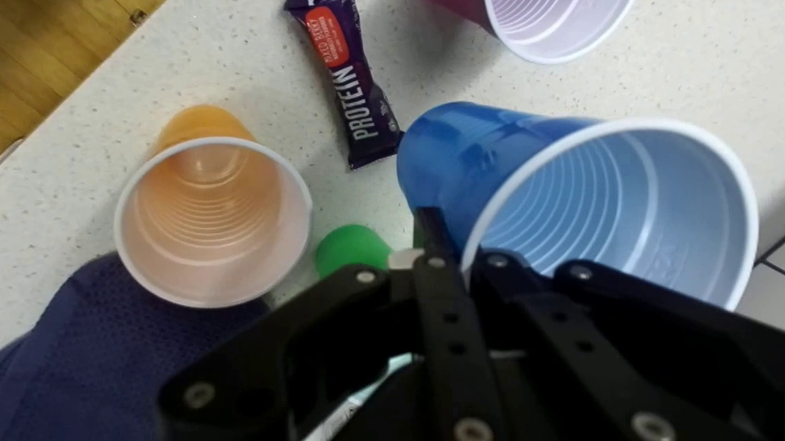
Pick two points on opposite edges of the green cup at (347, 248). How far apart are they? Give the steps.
Actual span ≈ 5.8 cm
Edge pixels: (315, 254), (387, 243)
Span in the image = √((387 − 315)² + (254 − 243)²) = 73 px
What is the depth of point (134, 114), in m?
0.323
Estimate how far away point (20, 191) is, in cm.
32.2
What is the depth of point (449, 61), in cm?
37.2
